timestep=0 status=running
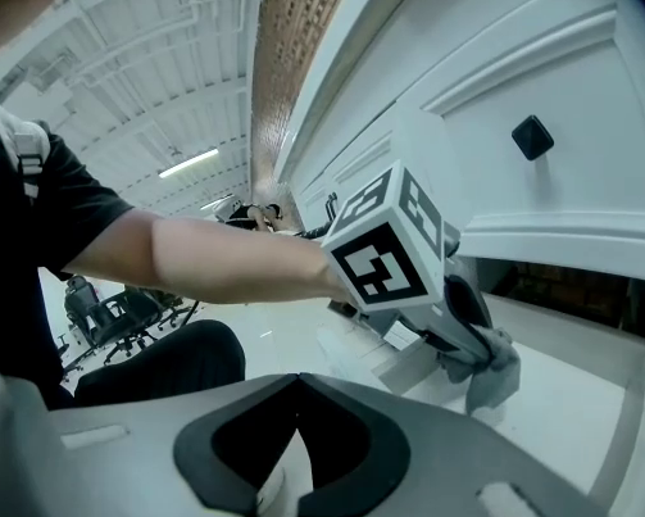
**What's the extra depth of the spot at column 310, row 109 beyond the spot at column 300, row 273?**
Roughly 0.169 m.

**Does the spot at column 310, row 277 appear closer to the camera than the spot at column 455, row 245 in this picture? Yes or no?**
No.

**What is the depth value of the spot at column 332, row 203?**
Roughly 0.515 m.

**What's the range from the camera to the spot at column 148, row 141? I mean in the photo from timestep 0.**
Roughly 2.283 m.

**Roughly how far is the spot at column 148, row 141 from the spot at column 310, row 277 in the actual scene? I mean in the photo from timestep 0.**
Roughly 4.064 m.

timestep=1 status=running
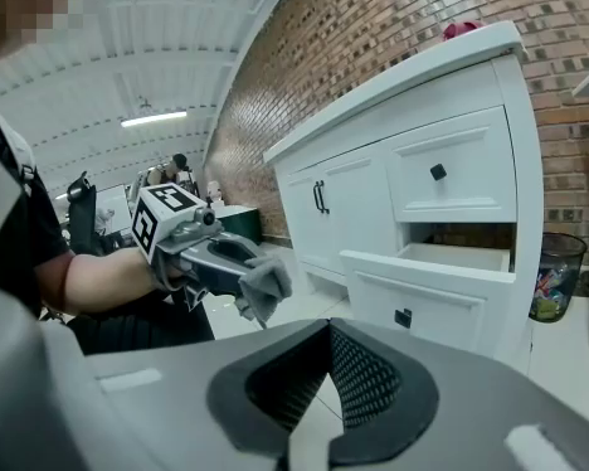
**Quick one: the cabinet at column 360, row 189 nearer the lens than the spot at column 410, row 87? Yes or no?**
No.

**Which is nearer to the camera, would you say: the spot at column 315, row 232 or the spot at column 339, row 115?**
The spot at column 339, row 115.

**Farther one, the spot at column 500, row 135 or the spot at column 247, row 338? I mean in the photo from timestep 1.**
The spot at column 500, row 135.

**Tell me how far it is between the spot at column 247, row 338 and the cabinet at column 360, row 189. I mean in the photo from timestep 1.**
Roughly 0.533 m.

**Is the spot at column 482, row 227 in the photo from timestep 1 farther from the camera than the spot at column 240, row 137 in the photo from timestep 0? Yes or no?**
No.

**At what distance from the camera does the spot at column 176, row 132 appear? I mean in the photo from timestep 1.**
Roughly 3.954 m.

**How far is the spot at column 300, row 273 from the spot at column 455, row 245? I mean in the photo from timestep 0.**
Roughly 0.134 m.

